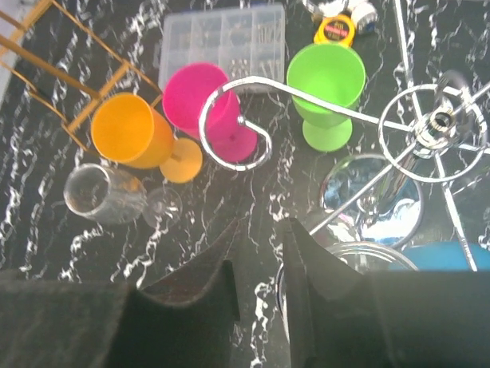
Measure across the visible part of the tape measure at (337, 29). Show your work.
Physical span ≈ 5.6 cm
Endpoints: (319, 28), (354, 31)
Apparent span = √((354 - 319)² + (31 - 28)²) = 35 px
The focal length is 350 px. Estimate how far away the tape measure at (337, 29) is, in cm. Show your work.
Depth = focal length × physical span / apparent span = 350 × 5.6 / 35 = 56.0 cm
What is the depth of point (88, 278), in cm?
55.9
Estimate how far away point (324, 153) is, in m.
0.526
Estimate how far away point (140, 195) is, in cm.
43.7
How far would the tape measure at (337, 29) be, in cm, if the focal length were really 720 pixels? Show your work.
Depth = focal length × physical span / apparent span = 720 × 5.6 / 35 = 115.2 cm
